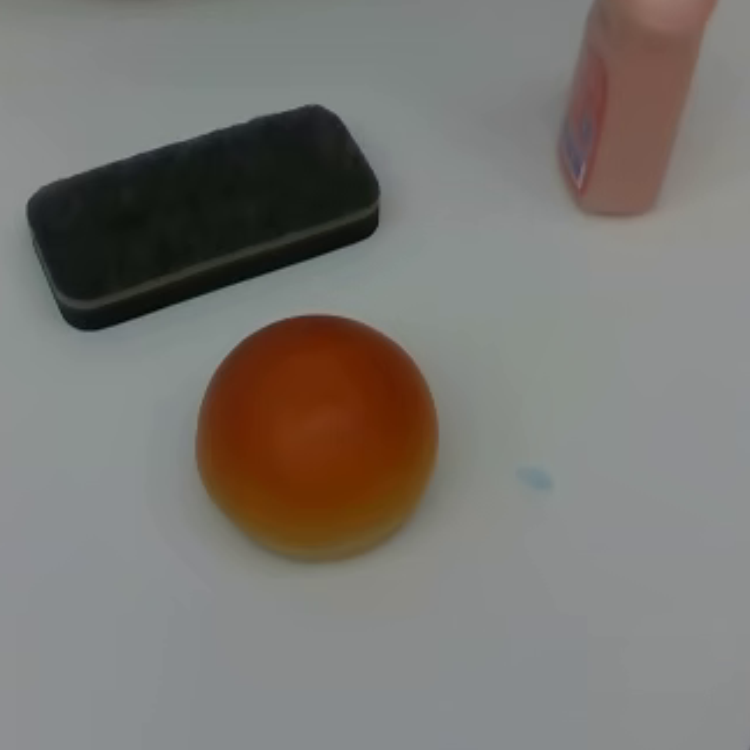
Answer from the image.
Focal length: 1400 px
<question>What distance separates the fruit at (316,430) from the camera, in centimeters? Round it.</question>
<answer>38 cm</answer>
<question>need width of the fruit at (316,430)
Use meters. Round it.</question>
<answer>0.07 m</answer>
